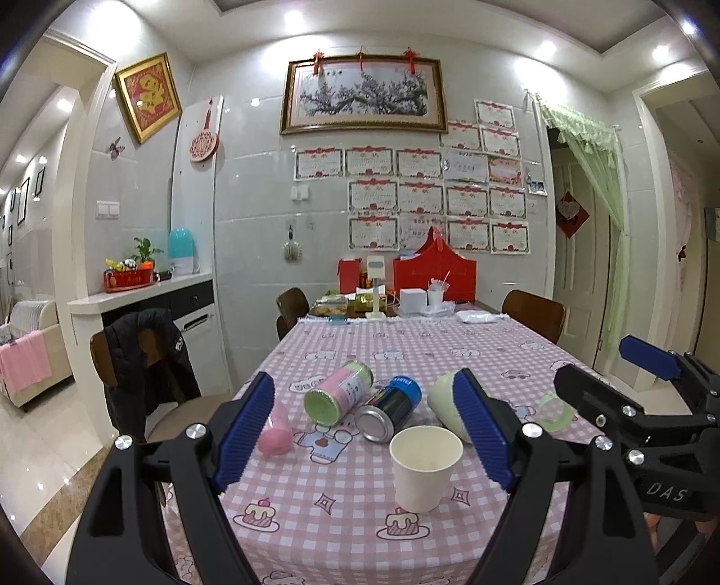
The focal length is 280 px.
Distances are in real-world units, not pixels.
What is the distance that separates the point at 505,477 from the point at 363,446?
33.6cm

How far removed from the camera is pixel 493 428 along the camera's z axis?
77mm

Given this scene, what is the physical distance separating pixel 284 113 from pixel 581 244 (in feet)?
8.135

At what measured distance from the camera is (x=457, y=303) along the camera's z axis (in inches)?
48.91

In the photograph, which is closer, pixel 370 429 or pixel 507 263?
pixel 370 429

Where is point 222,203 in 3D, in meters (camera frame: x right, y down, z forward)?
(-0.831, -0.583, 1.437)

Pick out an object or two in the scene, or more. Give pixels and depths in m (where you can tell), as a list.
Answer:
- dark blue can [391, 408]: 0.362 m
- pink checked tablecloth [351, 531]: 0.213 m
- green tape ring [555, 411]
- pink-and-green can [338, 398]: 0.399 m
- pink cup [277, 434]: 0.325 m
- white paper cup [425, 468]

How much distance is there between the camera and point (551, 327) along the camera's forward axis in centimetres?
87.0

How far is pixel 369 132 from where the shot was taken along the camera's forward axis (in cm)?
135.1

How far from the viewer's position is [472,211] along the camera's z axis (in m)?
1.425

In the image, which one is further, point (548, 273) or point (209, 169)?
point (548, 273)

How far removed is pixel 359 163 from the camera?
139.1cm

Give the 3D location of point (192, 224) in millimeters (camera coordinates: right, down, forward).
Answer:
(-1038, -467, 1433)

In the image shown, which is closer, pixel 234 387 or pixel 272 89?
pixel 272 89

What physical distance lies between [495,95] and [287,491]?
205.8cm

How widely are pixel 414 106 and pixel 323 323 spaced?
131.6 cm

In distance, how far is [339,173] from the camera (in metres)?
1.403

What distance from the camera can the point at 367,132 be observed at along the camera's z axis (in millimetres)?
1351
